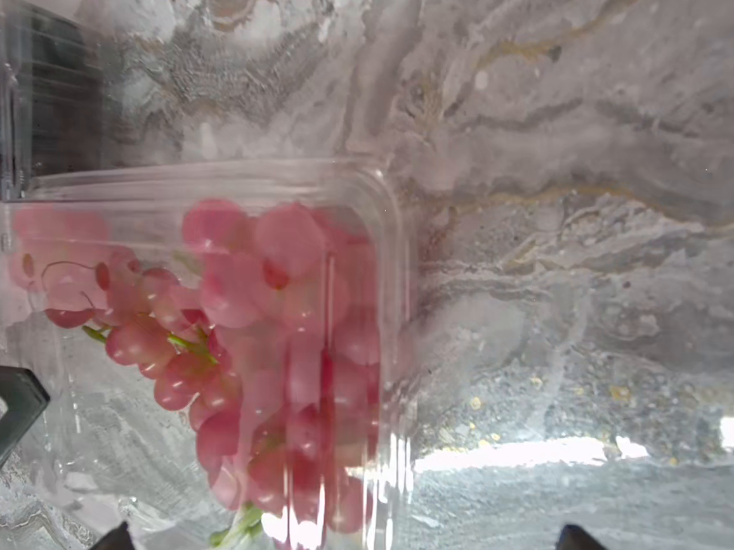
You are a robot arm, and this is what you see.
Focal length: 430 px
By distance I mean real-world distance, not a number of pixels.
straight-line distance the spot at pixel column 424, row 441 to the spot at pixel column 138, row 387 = 7.2 inches.
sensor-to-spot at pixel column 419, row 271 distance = 6.4 inches.
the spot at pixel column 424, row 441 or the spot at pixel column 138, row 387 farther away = The spot at pixel column 138, row 387.
